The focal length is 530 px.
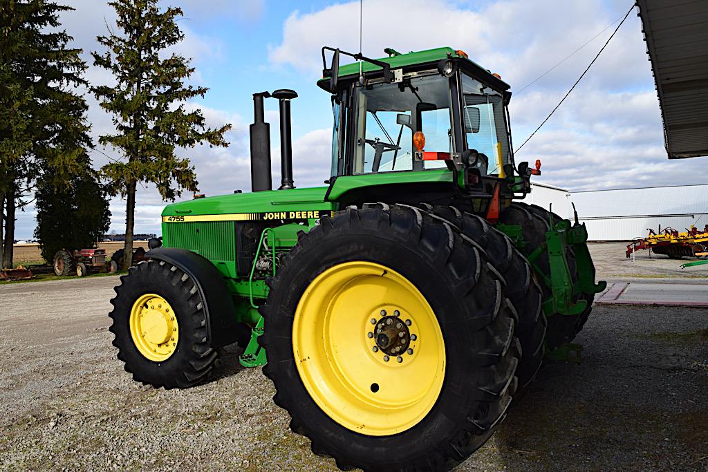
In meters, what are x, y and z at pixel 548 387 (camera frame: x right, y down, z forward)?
(1.58, 1.23, 4.30)

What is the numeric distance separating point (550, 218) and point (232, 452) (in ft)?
9.06

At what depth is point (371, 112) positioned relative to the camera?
4035mm

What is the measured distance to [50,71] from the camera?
2156 cm

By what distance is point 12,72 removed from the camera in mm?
19672

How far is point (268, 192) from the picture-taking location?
481 centimetres

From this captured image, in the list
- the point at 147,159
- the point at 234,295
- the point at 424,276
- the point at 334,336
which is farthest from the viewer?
the point at 147,159

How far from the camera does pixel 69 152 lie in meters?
20.4

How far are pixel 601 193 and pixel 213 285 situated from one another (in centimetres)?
5346

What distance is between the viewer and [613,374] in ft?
15.2

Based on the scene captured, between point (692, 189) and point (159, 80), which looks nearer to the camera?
point (159, 80)

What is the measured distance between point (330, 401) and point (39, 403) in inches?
107

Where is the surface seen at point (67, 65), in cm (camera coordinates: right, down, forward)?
(-1197, -713, 2209)

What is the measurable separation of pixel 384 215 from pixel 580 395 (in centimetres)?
236

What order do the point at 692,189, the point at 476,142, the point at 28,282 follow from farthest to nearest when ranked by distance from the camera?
the point at 692,189, the point at 28,282, the point at 476,142

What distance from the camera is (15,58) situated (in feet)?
67.6

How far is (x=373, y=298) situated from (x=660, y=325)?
17.4 ft

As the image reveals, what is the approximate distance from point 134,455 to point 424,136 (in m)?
2.92

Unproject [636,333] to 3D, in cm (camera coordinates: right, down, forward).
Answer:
(337, 116, 632)

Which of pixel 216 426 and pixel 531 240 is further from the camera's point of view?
pixel 531 240

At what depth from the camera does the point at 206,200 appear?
5242 millimetres

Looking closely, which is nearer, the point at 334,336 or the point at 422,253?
the point at 422,253

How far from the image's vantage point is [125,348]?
4.74 m
